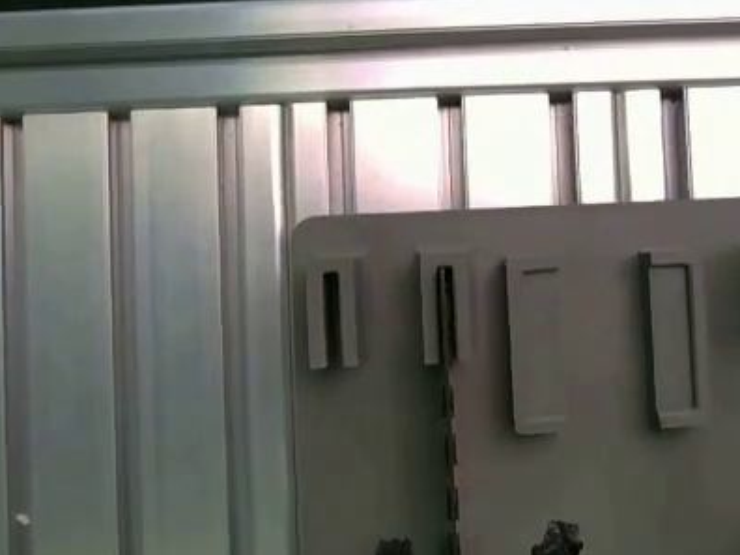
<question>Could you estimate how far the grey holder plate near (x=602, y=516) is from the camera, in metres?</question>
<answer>0.251</answer>
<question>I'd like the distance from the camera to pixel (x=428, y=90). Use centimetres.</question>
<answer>26.1</answer>
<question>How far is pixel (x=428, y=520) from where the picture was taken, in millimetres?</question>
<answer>256</answer>
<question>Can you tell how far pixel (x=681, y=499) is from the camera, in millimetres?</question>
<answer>249</answer>
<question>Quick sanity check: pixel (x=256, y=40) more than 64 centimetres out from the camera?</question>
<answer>no</answer>
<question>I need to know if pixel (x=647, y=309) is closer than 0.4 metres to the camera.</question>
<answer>yes</answer>
